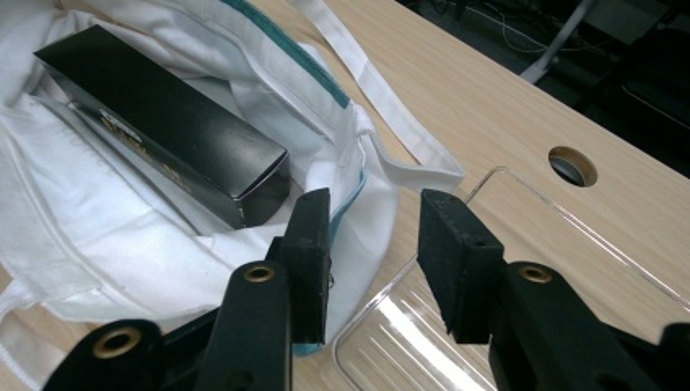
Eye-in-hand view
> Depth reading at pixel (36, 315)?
About 204 mm.
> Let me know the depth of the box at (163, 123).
Approximately 223 mm.
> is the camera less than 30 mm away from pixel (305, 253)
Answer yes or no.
no
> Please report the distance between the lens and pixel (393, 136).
Estimated at 320 mm.
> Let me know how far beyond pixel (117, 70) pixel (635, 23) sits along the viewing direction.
by 1024 mm
